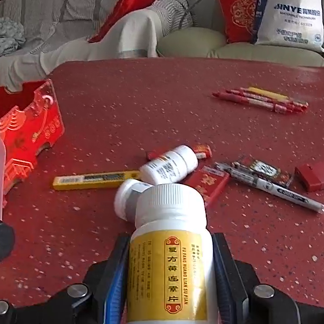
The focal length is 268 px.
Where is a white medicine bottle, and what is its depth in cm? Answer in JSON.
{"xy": [171, 265], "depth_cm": 8.9}
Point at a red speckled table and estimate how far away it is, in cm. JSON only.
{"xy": [320, 265], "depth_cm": 19.7}
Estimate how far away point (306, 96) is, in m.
0.448
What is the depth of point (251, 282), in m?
0.081
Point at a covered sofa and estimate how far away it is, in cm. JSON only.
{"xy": [82, 5], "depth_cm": 157.1}
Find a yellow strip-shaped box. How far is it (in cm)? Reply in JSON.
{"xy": [95, 179], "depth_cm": 29.0}
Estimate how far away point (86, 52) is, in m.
1.198
